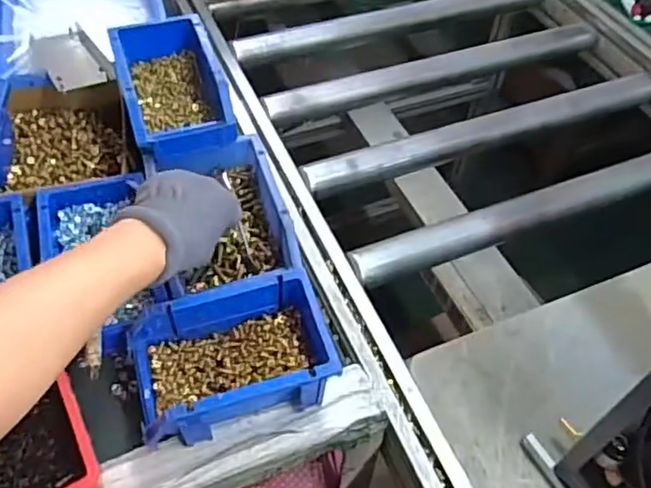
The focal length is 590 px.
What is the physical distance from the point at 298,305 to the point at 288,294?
1.4cm

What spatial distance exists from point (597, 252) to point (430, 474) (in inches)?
32.64

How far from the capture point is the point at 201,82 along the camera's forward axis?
65.6 cm

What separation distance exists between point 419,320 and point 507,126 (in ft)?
2.16

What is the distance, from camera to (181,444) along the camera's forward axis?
495 millimetres

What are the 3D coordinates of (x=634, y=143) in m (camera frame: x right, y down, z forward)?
(0.825, -0.268, 1.574)

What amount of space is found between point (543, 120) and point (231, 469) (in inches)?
25.24

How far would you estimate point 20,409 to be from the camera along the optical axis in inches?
12.32

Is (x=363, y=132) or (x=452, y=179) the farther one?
(x=452, y=179)

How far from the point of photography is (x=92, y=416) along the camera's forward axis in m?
0.49

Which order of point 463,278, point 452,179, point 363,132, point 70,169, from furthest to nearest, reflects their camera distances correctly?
point 452,179
point 363,132
point 463,278
point 70,169

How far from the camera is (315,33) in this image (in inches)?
38.13

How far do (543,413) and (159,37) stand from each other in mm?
566

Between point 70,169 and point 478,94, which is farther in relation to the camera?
point 478,94

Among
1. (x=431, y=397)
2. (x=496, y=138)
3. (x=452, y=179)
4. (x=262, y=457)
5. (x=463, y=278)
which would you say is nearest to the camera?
(x=262, y=457)

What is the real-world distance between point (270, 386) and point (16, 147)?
1.346 feet

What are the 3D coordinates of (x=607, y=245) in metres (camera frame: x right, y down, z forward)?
(0.555, 0.002, 1.160)

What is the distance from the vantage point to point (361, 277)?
2.198 ft

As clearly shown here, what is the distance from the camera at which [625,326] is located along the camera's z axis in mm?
629

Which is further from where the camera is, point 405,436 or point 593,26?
point 593,26

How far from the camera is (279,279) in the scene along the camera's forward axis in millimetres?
510

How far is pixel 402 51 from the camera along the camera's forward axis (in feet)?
5.40

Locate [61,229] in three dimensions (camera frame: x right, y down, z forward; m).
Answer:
(-0.254, -0.014, 0.566)
